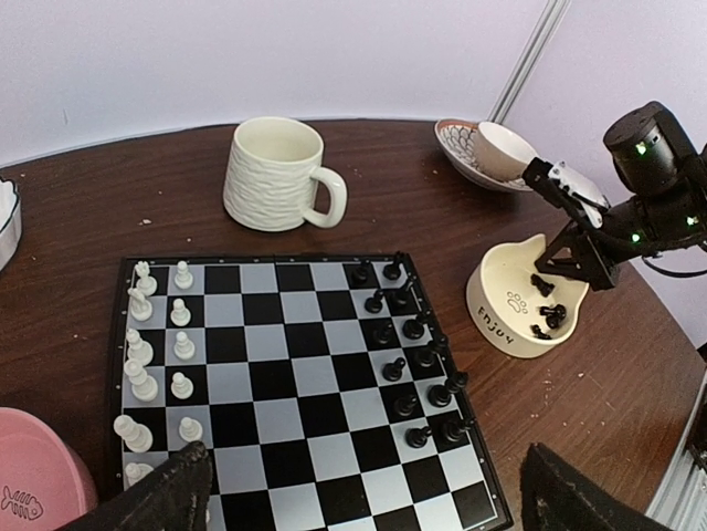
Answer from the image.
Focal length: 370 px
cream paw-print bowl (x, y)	(497, 315)
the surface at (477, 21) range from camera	579 mm
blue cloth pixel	Not found
